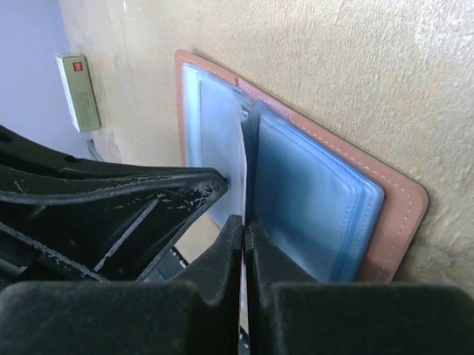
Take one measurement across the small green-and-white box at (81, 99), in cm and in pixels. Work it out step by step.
Physical span: about 11.3 cm
Edge pixels: (70, 54), (89, 130)
Apparent span = sqrt((89 - 70)^2 + (130 - 54)^2) = 78 px
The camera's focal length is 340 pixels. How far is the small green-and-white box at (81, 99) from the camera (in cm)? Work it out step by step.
Distance = focal length * physical span / apparent span = 340 * 11.3 / 78 = 49.3 cm
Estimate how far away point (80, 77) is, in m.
0.502
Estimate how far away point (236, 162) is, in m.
0.173
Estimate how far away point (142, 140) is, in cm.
34.9
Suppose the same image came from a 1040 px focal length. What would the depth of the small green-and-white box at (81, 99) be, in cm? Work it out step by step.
Distance = focal length * physical span / apparent span = 1040 * 11.3 / 78 = 150.7 cm
